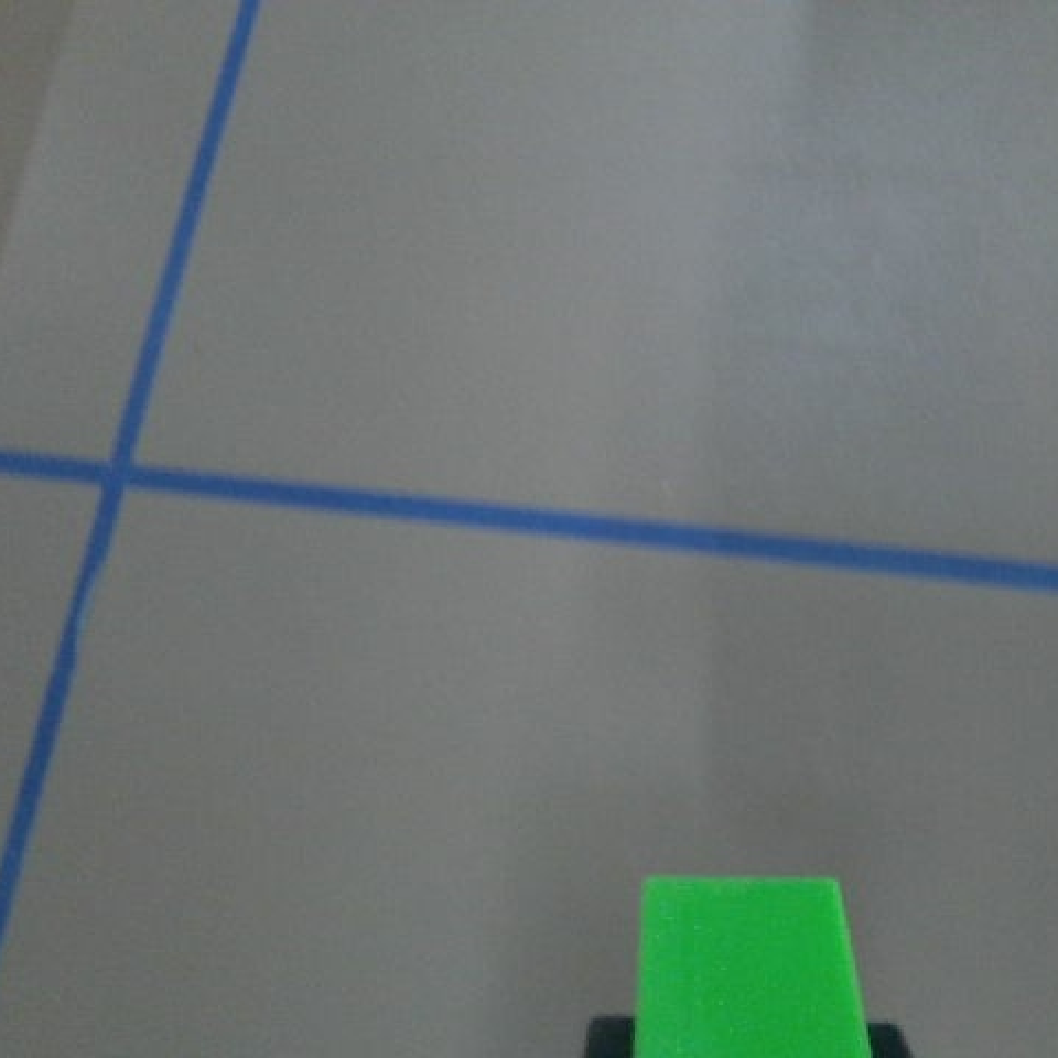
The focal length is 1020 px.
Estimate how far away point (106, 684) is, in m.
0.395
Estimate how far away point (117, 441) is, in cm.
42.1
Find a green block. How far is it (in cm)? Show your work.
Location: (743, 957)
Opposite edges: (640, 967), (854, 967)
Span in pixels = 854 - 640 = 214 px
Actual span ≈ 3.2 cm
Depth = focal length * actual span / span in pixels = 1020 * 3.2 / 214 = 15.3 cm
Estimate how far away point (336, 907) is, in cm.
36.3
